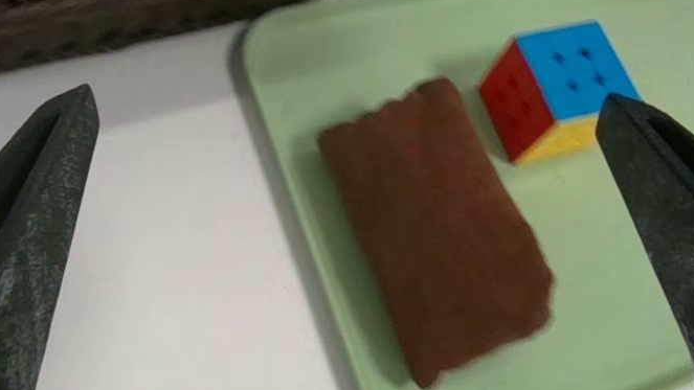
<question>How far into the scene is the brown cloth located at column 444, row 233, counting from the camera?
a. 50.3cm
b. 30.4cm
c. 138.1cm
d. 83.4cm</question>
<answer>b.</answer>
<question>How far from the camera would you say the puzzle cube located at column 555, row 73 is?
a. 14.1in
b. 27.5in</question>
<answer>a.</answer>
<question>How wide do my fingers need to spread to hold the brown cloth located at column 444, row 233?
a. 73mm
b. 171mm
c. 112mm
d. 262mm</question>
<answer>a.</answer>
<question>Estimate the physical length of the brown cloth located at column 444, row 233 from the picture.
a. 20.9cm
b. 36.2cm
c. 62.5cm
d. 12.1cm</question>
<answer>d.</answer>
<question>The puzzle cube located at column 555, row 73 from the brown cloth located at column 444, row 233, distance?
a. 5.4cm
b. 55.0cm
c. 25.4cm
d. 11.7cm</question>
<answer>d.</answer>
